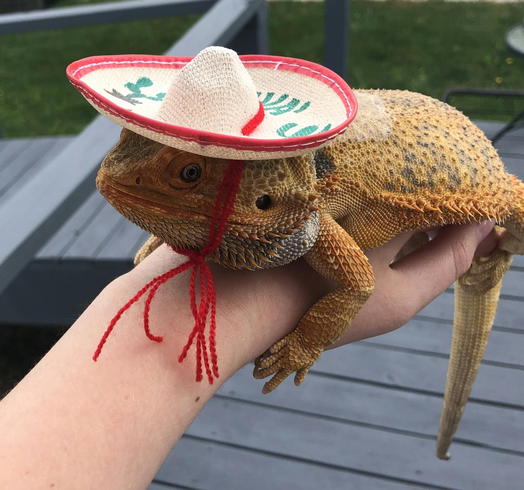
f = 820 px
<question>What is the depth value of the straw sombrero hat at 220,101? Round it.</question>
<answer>0.28 m</answer>
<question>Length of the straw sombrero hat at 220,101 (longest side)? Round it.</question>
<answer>0.10 m</answer>
